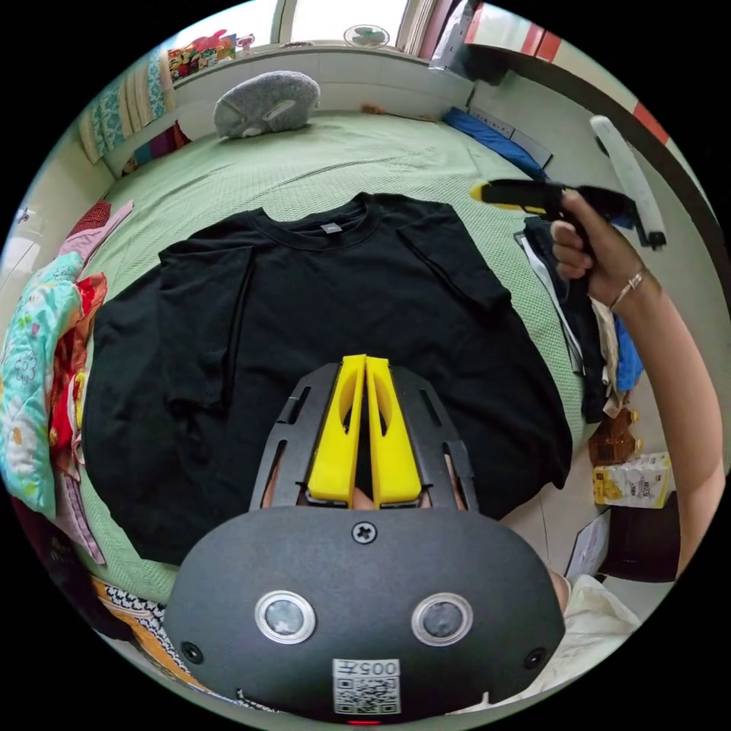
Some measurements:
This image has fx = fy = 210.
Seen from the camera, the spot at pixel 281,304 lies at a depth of 249mm.
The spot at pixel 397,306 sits 296mm from the camera.
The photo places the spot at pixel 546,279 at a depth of 347mm.
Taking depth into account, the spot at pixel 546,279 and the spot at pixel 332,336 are 475mm apart.
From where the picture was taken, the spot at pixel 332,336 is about 261mm away.
